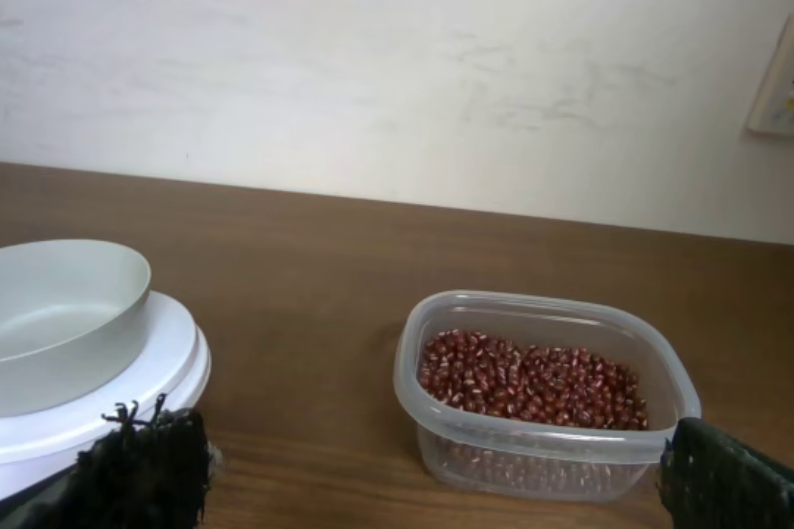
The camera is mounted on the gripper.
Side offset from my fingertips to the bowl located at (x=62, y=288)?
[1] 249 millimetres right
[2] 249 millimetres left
[2]

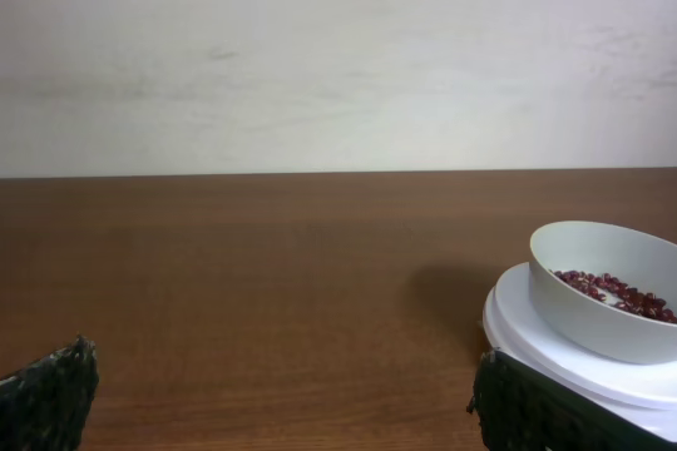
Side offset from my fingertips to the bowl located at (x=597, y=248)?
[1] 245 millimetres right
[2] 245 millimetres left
[1]

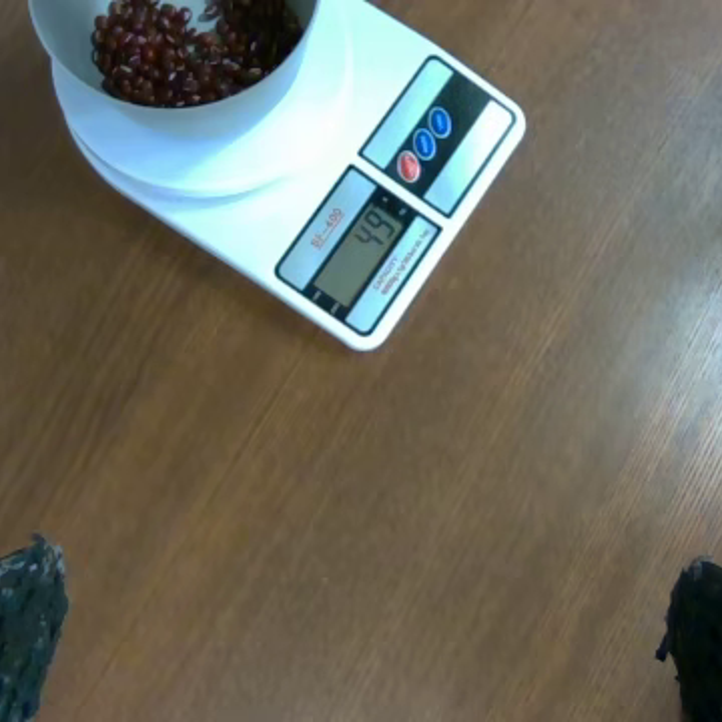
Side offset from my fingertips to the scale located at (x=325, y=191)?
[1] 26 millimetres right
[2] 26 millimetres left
[2]

